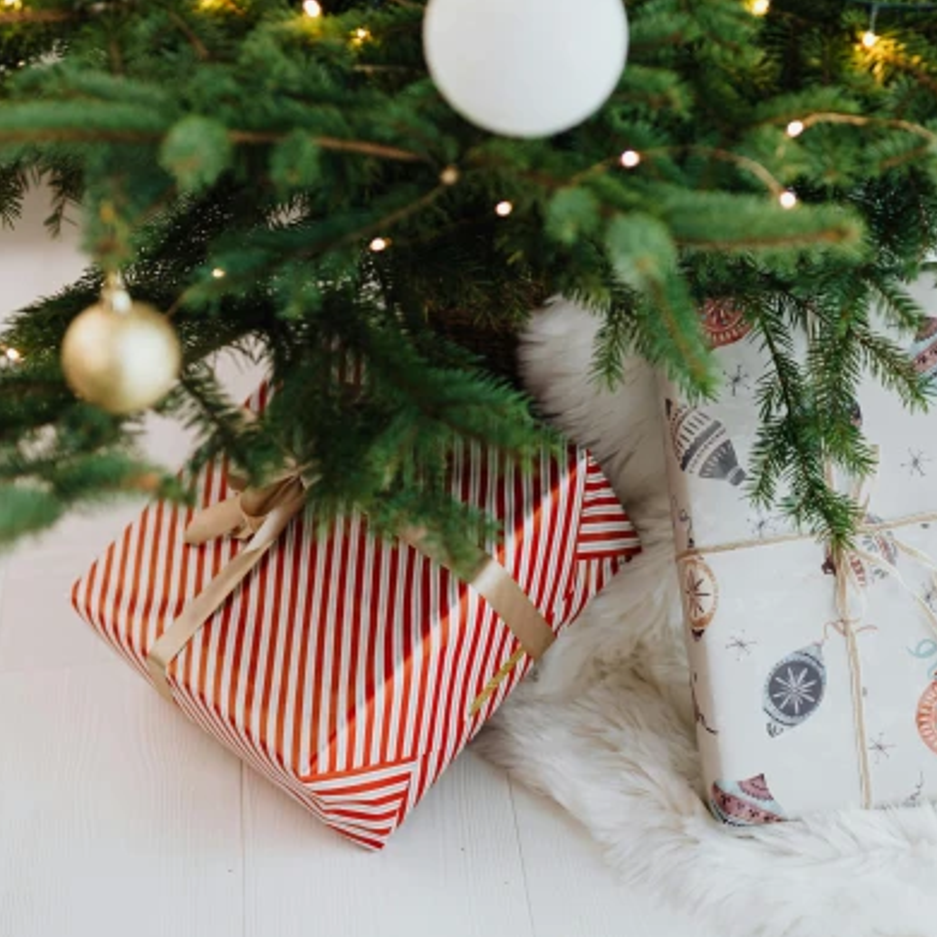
* **the red and white striped gift box at (356, 633) size along longest axis:** 32.4 centimeters
* **the hanging ornament on string at (522, 22) depth estimate:** 96.2 centimeters
* **spatial distance the red and white striped gift box at (356, 633) to the hanging ornament on string at (522, 22):** 51.3 centimeters
